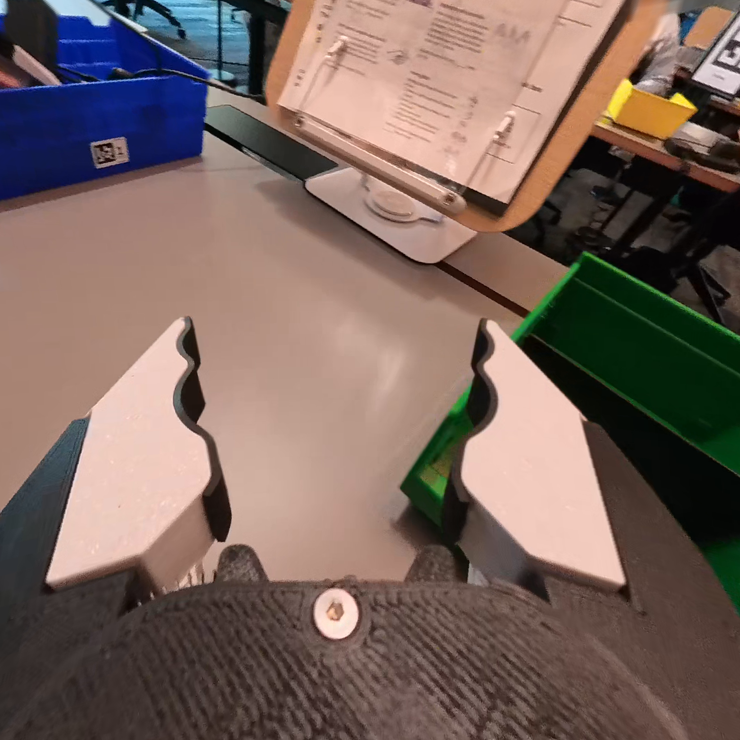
At what distance from the camera does pixel (x=314, y=475) appear? Round it. Say it as you would aloud.
twenty-eight centimetres
So is pixel (x=159, y=202) further from the camera than 20 centimetres, would you say? Reply YES or NO.
YES
Determine whether pixel (x=394, y=586) is positioned at a distance of less than 9.2 centimetres from the camera. Reply YES or NO.
YES
How big is the depth gap between pixel (x=330, y=260) and pixel (x=657, y=510)? Round it. Say it as you would aloud.
thirty-seven centimetres
Between pixel (x=330, y=260) and pixel (x=394, y=586), how far is it? Round it. Say it as you would aloud.
forty-two centimetres
Pixel (x=711, y=141) — depth? Round it. Say it as you would aloud.
one hundred forty-seven centimetres
Camera distance of pixel (x=471, y=58)? Round it. Say it as you would aloud.
thirty-six centimetres
